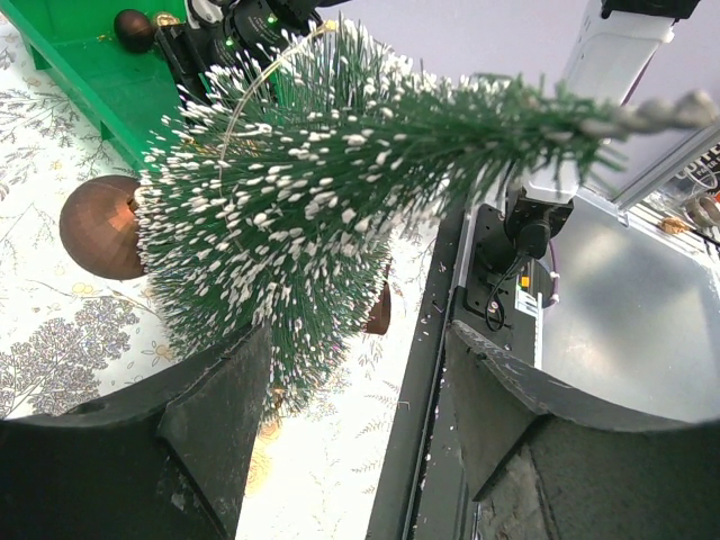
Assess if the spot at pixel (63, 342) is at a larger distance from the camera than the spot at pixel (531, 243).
no

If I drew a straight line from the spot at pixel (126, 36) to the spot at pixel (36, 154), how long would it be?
208 millimetres

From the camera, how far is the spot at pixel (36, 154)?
453 millimetres

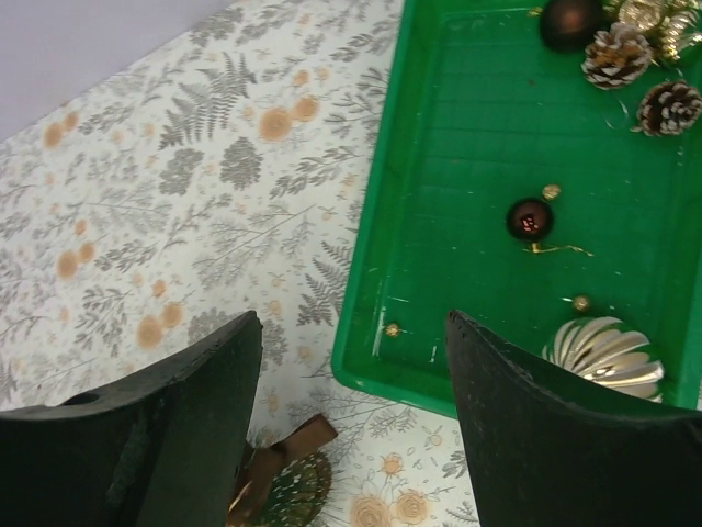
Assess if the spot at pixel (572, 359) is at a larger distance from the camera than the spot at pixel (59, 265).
no

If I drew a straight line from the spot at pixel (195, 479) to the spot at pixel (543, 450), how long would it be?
69 millimetres

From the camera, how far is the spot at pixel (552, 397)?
75 millimetres

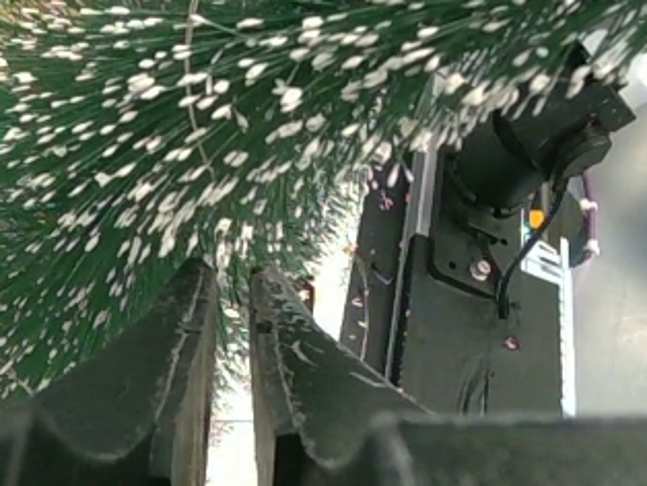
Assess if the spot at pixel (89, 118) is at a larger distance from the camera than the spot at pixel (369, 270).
no

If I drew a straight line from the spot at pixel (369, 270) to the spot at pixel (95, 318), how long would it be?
402 millimetres

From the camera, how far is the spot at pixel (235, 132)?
143 millimetres

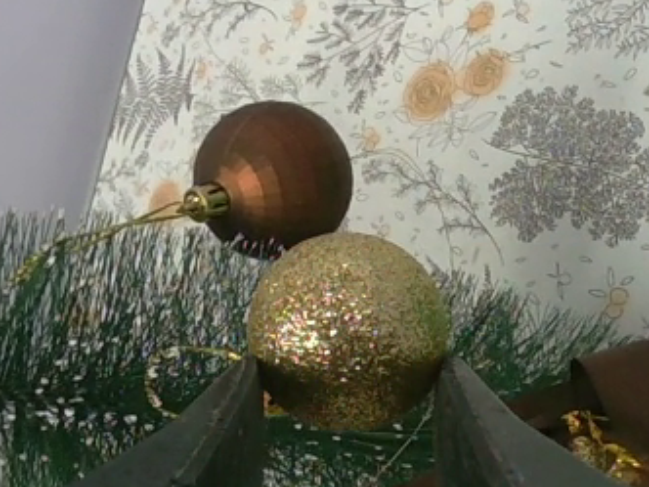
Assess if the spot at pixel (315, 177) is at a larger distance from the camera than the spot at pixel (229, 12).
no

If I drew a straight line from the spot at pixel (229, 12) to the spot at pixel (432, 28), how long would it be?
226 millimetres

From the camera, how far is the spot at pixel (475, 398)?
116 millimetres

